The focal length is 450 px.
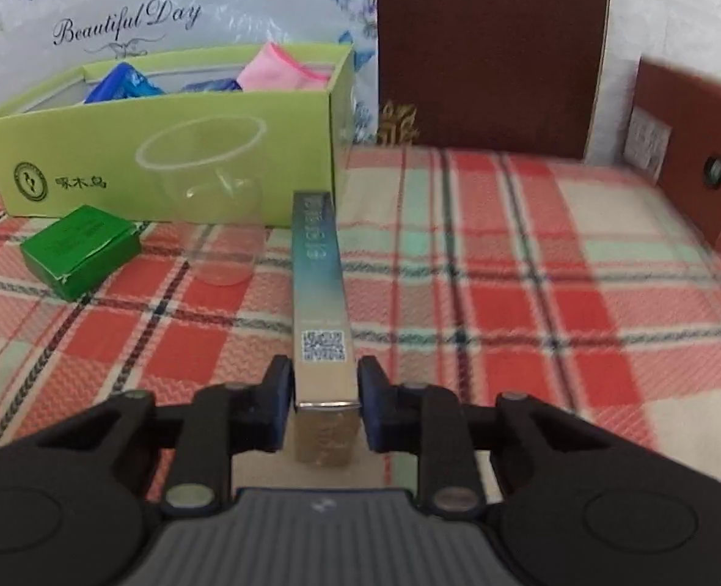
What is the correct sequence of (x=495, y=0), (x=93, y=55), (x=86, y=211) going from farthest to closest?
(x=93, y=55)
(x=495, y=0)
(x=86, y=211)

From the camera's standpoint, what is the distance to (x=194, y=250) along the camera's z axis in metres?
0.22

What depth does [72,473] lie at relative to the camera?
0.182ft

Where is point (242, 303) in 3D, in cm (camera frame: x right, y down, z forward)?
(-6.1, 0.6, 23.2)

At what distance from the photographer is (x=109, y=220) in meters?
0.25

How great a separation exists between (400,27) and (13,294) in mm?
358

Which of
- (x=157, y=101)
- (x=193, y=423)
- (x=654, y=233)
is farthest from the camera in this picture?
(x=654, y=233)

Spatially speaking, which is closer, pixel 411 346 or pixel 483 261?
pixel 411 346

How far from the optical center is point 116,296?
0.754 feet

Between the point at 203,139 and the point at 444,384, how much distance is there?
17.9 cm

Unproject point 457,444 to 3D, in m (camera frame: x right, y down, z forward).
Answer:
(0.018, 0.027, 0.077)

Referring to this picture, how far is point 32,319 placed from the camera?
209 mm

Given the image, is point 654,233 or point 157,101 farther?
point 654,233

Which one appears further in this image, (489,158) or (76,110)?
(489,158)

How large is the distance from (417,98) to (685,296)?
27.5cm

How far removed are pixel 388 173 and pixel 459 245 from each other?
99mm

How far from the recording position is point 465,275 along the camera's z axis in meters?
0.25

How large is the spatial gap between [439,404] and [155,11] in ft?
1.35

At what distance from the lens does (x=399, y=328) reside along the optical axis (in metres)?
0.22

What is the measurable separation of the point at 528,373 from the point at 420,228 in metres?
0.12

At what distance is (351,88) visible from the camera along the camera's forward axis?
13.64 inches

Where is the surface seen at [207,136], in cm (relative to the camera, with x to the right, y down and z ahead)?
(-8.4, -8.6, 23.0)

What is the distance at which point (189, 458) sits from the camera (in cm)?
6.8
